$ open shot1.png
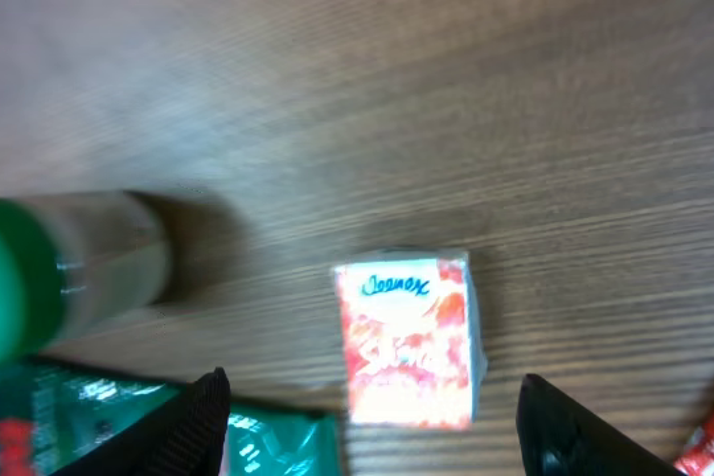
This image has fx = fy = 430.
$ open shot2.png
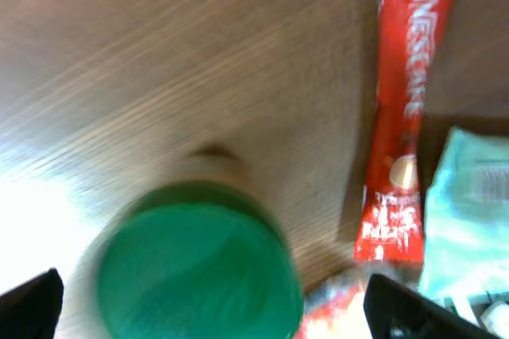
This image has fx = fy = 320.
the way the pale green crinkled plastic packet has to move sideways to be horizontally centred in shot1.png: right.
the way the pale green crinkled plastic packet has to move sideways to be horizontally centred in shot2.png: left.
